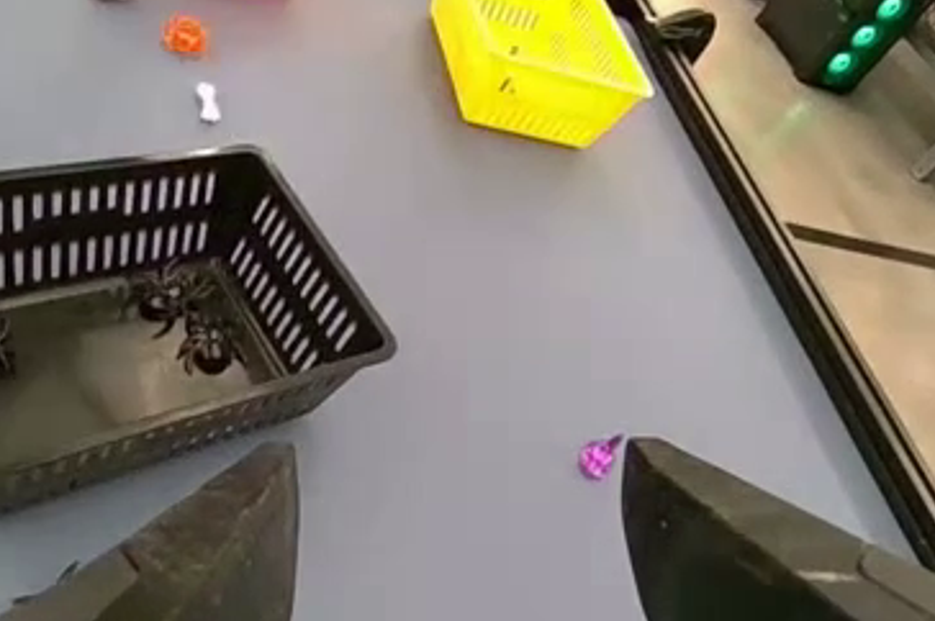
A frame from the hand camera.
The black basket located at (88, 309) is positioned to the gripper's left.
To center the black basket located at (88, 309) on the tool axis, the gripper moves 4.8 in to the left and 1.8 in down.
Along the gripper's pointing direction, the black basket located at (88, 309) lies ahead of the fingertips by 8.4 in.
